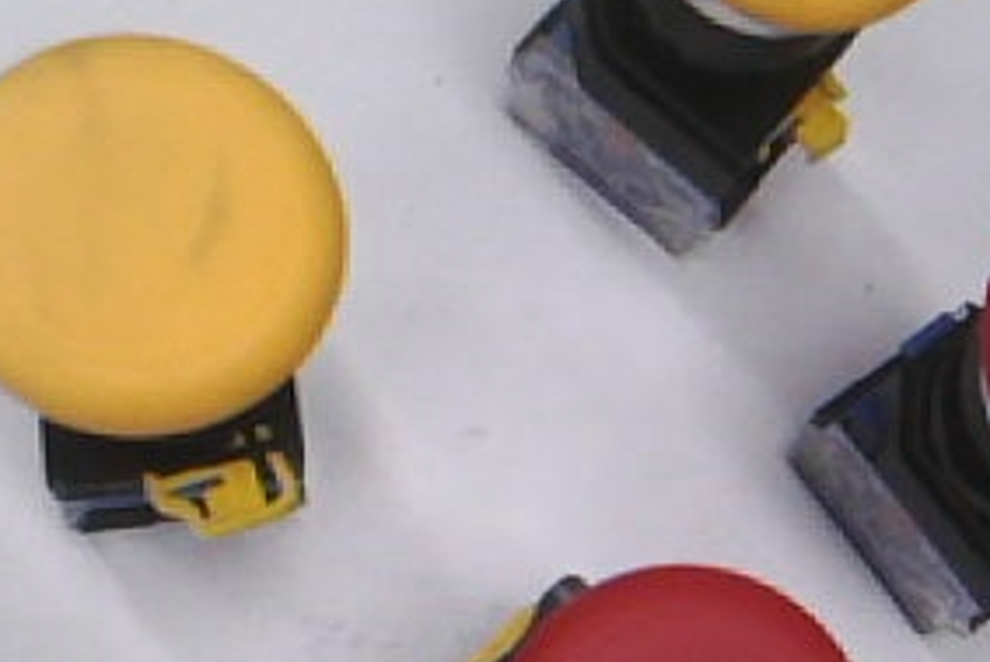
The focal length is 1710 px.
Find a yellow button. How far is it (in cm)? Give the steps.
Location: (134, 232)
Edge pixels: (134, 36), (134, 436)
Span in pixels = 436 − 36 = 400 px
Actual span ≈ 3.8 cm
Distance from the camera = focal length × actual span ÷ span in pixels = 1710 × 3.8 ÷ 400 = 16.2 cm
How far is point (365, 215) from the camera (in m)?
0.24
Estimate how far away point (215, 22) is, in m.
0.24
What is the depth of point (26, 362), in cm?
15.4
